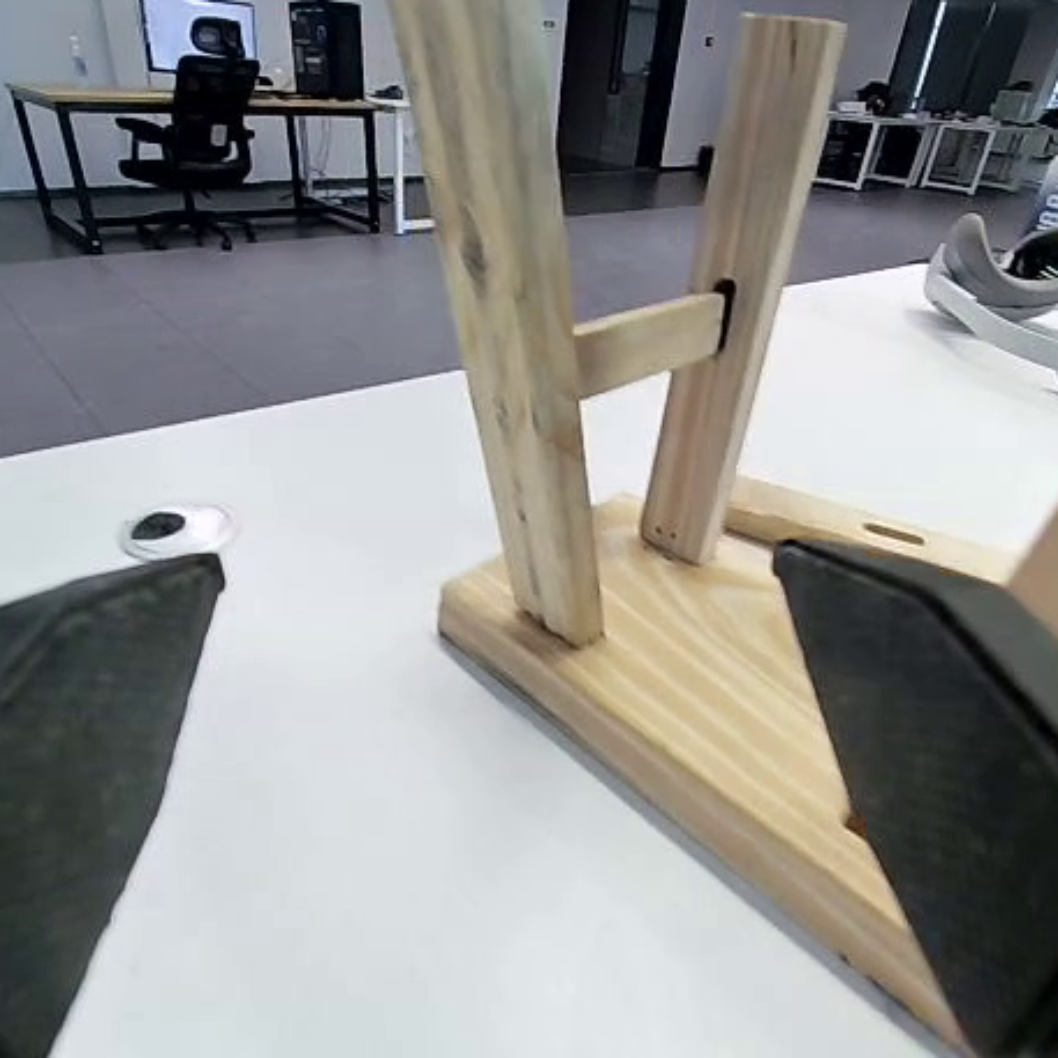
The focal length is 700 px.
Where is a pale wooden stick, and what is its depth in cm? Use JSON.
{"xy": [769, 142], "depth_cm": 21.0}
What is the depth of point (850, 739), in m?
0.081
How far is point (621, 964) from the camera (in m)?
0.180
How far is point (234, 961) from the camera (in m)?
0.179
